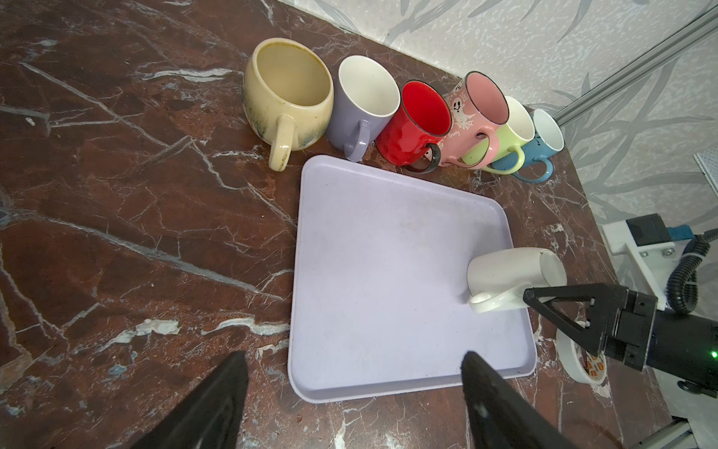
Q: Scanning the image column by column from right to left, which do you reach first, the red mug located at (410,124) or the cream mug located at (288,78)?
A: the red mug
Q: Tracing a straight line with your finger from the cream mug located at (288,78) toward the pale green mug located at (514,134), do you move right or left?
A: right
Q: From the camera's view, is it false that the pink mug located at (469,109) is to the left of the gripper?
A: yes
Q: To move the pale green mug located at (514,134) away from the middle of the image, do I slide it right or left?
A: right
